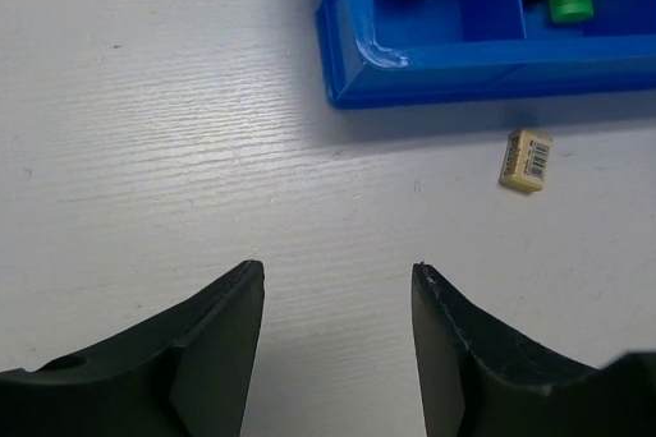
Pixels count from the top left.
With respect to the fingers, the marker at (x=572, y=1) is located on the right.
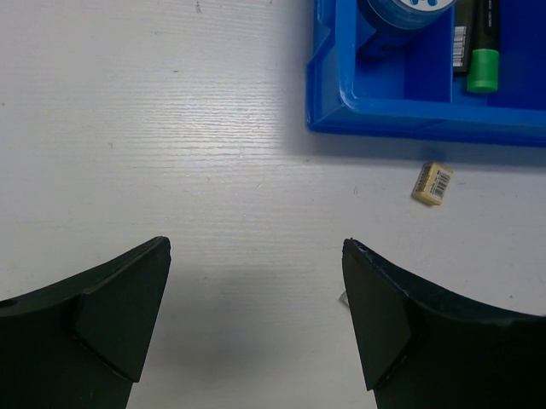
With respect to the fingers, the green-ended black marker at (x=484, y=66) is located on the right.
